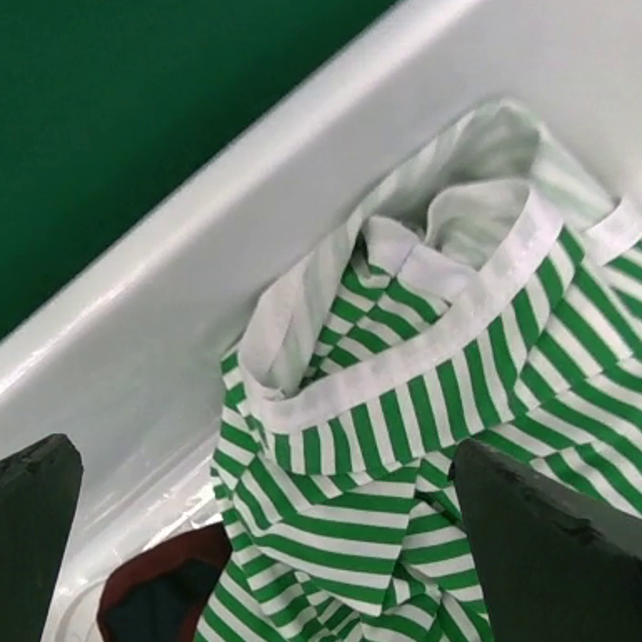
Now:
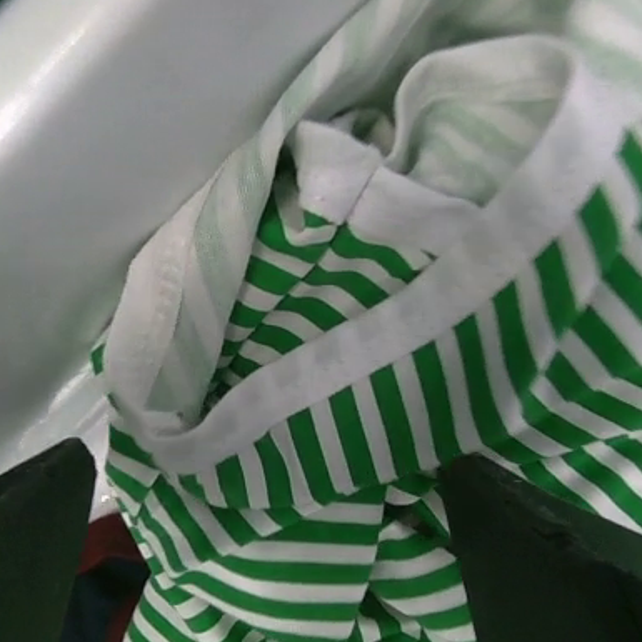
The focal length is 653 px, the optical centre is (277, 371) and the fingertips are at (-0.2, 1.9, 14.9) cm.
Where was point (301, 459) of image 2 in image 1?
[359, 439]
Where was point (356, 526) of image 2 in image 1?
[394, 498]
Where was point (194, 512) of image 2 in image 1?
[278, 480]
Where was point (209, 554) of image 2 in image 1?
[288, 511]
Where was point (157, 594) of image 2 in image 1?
[231, 578]
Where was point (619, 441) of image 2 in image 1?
[584, 450]
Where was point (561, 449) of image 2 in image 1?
[544, 449]
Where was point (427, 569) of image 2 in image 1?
[445, 540]
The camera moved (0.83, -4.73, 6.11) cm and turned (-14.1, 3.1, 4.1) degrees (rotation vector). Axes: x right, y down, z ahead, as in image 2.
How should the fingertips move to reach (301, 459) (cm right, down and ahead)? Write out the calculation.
Same point in image 1: (359, 439)
Lens distortion: small
Corrected for the turn = (359, 439) rotated by (14.1, -3.1, -4.1) degrees = (322, 273)
Parallax in y = 273 − 459 = -186 px
Pixels from centre = 273 − 371 = -98 px
Depth = (focal length × move down − pixels from centre × move ahead) ÷ parallax = (653 × (-4.73) − (-98) × 6.11) ÷ (-186) = (-3088.69 − (-598.78)) ÷ (-186) = -2489.91 ÷ (-186) = 13.4 cm
Right of the camera = (x − centre x) × depth ÷ focal length = (301 − 277) × 13.4 ÷ 653 = 0.5 cm
Down from the camera = (y − centre y) × depth ÷ focal length = (459 − 371) × 13.4 ÷ 653 = 1.8 cm
Offset = (right, down, depth) − fingertips = (0.5, 1.8, 13.4) − (-0.2, 1.9, 14.9) = (0.7, -0.1, -1.5) cm
Would closing now pinch that exact spot? maybe
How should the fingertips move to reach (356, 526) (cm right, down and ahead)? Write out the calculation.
Same point in image 1: (394, 498)
Lens distortion: small
Corrected for the turn = (394, 498) rotated by (14.1, -3.1, -4.1) degrees = (359, 328)
Parallax in y = 328 − 526 = -198 px
Pixels from centre = 328 − 371 = -43 px
Depth = (focal length × move down − pixels from centre × move ahead) ÷ parallax = (653 × (-4.73) − (-43) × 6.11) ÷ (-198) = (-3088.69 − (-262.73)) ÷ (-198) = -2825.96 ÷ (-198) = 14.3 cm
Right of the camera = (x − centre x) × depth ÷ focal length = (356 − 277) × 14.3 ÷ 653 = 1.7 cm
Down from the camera = (y − centre y) × depth ÷ focal length = (526 − 371) × 14.3 ÷ 653 = 3.4 cm
Offset = (right, down, depth) − fingertips = (1.7, 3.4, 14.3) − (-0.2, 1.9, 14.9) = (1.9, 1.5, -0.6) cm
Would closing now pinch that exact spot? yes
